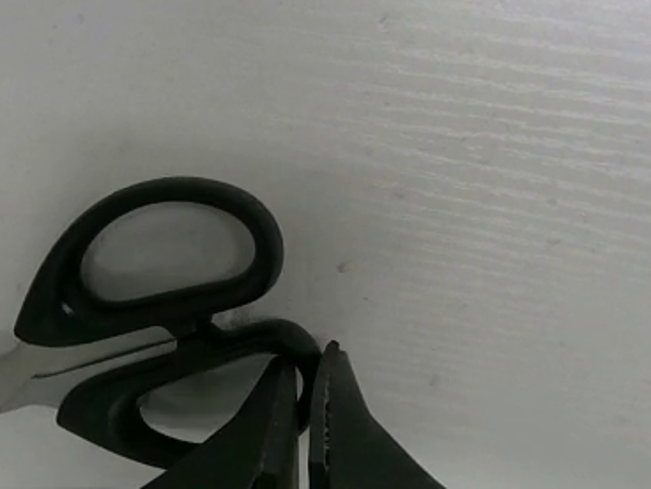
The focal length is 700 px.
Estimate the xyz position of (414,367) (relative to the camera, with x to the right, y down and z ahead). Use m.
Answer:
(0.020, 0.028, 0.157)

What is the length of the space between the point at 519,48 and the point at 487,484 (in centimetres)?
9.9

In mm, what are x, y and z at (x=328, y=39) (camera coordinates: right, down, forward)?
(1, -40, 141)

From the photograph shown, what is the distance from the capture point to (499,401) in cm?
15.8

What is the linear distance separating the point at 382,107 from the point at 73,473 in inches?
4.51

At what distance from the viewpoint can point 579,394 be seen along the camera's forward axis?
0.16 meters

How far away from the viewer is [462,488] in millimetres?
164

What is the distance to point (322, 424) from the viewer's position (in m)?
0.10

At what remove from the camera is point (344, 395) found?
0.11 m

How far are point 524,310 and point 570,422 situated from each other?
0.03m

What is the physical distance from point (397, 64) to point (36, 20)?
0.07 metres

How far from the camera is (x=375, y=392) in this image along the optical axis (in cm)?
15.9

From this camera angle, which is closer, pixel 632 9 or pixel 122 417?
pixel 632 9

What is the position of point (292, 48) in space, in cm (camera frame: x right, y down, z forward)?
(-0.7, -3.9, 14.2)

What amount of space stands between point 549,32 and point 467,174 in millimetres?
31

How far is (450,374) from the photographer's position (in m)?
0.16

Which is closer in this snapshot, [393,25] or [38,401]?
[393,25]

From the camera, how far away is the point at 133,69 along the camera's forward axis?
14.4cm

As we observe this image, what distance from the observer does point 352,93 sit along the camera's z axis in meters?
0.14

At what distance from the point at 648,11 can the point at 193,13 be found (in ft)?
0.29

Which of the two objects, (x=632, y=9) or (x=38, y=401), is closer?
(x=632, y=9)
